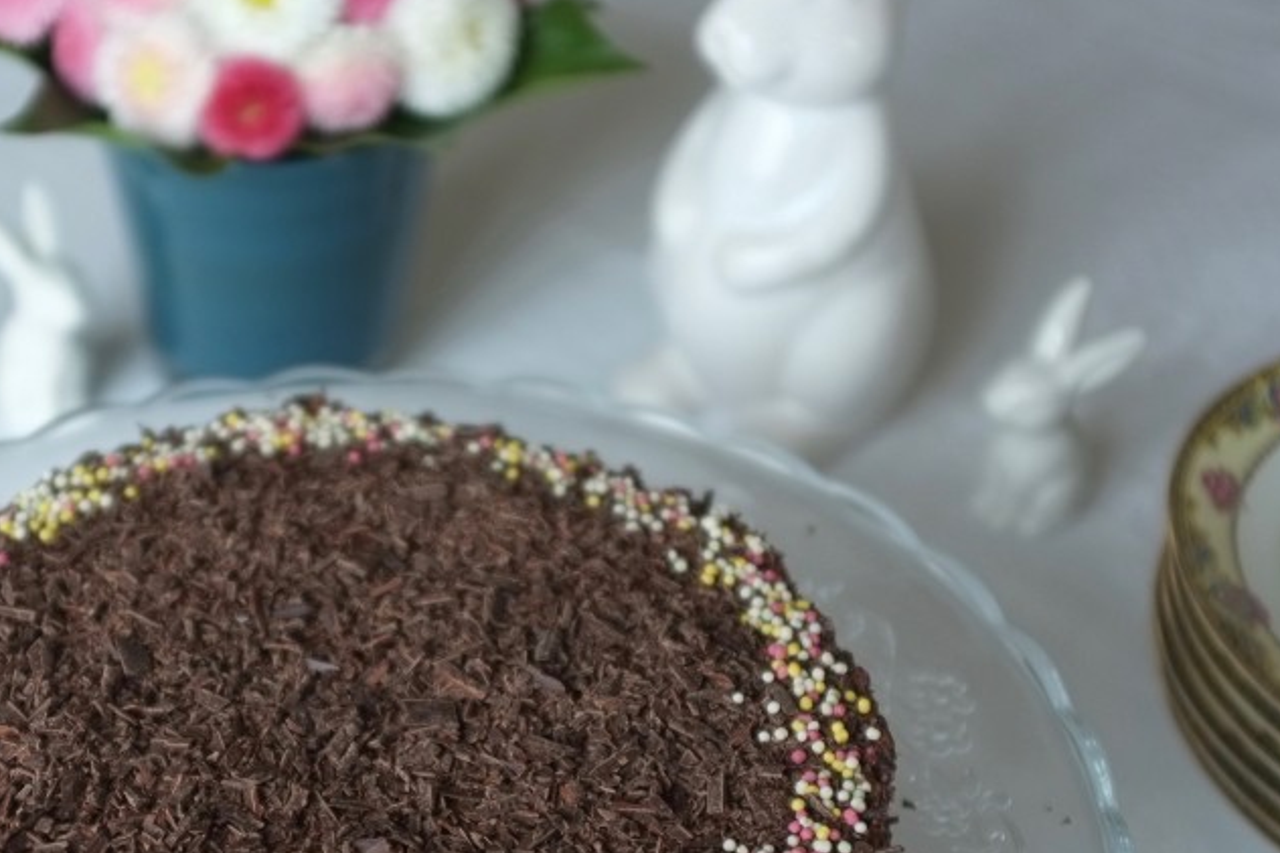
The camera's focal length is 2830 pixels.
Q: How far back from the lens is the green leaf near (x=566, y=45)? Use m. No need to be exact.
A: ~0.76 m
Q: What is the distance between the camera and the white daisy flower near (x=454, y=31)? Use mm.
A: ~737 mm
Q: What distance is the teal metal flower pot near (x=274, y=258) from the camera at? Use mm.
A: ~777 mm
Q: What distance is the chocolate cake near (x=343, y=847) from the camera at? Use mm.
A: ~618 mm
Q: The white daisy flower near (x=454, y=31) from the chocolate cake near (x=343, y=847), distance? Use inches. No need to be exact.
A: ~9 in
